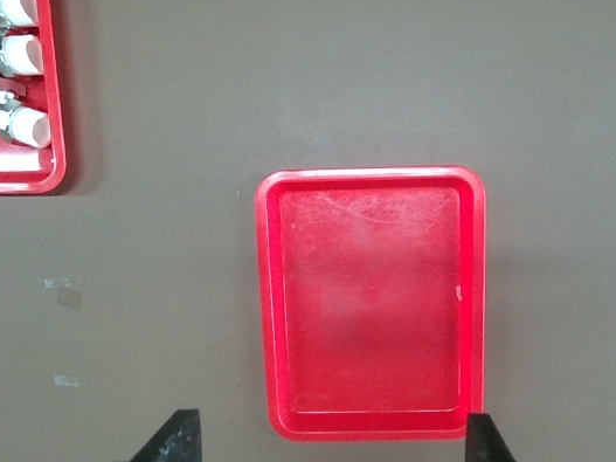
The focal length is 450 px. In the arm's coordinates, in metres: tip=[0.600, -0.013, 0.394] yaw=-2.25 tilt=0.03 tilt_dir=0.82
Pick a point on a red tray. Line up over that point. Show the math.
Red tray: at (371, 253)
Going straight down, the gripper lands at: (366, 269)
Gap right in the picture ≈ 0.006 m
Gap up in the picture ≈ 0.021 m
Picture right, in the arm's axes = (cos(yaw), sin(yaw)) = (cos(-2.25), sin(-2.25)) = (-0.628, -0.778)
Picture up, in the arm's axes = (-sin(yaw), cos(yaw)) = (0.778, -0.628)
Move = gap right · picture right + gap up · picture up = 0.006 · (-0.628, -0.778) + 0.021 · (0.778, -0.628) = (0.013, -0.018) m
Target = tip + move = (0.600, -0.013) + (0.013, -0.018) = (0.613, -0.031) m
Distance to move = √(0.013² + (-0.018)²) = 0.022 m
Lined up before moving (within 0.02 m)? 0.022 ≥ 0.02, so no
